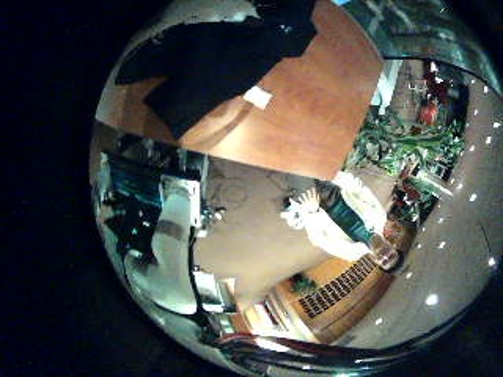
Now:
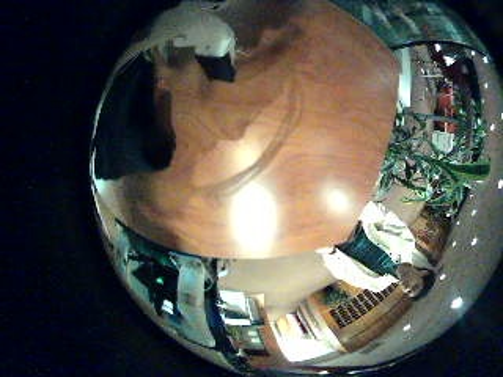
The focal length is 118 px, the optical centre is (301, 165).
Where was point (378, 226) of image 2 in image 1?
[354, 195]
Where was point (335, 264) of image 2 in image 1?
[314, 226]
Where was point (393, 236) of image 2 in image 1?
[368, 206]
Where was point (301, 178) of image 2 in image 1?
[319, 102]
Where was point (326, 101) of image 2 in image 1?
[339, 68]
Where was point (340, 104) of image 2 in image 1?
[345, 73]
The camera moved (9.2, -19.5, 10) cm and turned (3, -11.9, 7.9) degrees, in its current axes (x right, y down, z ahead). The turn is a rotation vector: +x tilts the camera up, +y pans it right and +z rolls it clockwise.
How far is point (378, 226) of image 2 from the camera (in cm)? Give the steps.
In image 1: (354, 195)
Lens distortion: too large to triangulate
Depth ≈ 62.7 cm
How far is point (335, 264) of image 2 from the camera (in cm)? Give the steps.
In image 1: (314, 226)
Lens distortion: too large to triangulate
Depth ≈ 60.4 cm
